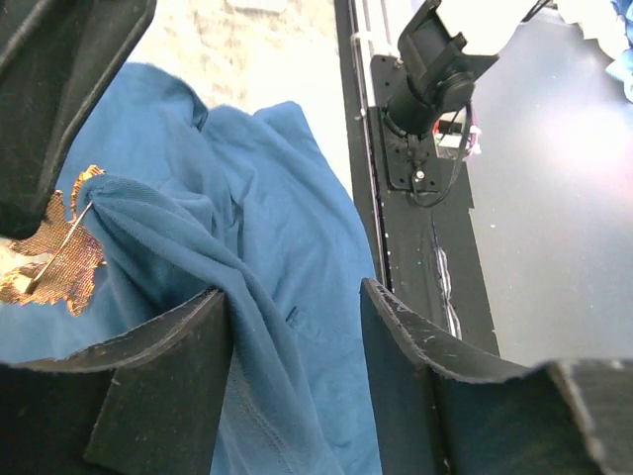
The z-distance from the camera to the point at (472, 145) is 0.50 m.
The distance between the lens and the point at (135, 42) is 0.11 m.
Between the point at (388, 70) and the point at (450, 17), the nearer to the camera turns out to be the point at (450, 17).
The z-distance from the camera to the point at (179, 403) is 0.09 m.
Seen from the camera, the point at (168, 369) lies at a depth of 0.08 m.
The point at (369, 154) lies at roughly 0.47 m from the camera.
